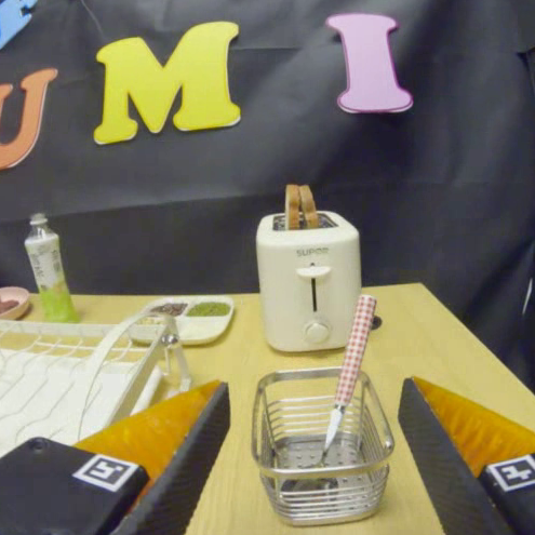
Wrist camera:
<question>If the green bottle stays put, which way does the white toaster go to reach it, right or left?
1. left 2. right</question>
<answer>1</answer>
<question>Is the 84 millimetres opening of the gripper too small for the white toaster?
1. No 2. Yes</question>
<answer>2</answer>
